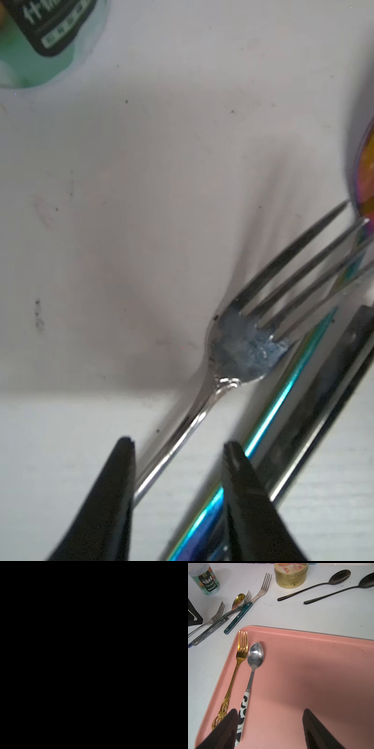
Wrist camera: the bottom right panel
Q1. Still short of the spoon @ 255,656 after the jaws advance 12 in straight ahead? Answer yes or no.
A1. No

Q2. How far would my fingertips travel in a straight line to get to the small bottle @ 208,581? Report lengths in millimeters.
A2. 395 mm

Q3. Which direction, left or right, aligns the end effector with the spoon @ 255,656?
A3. Left

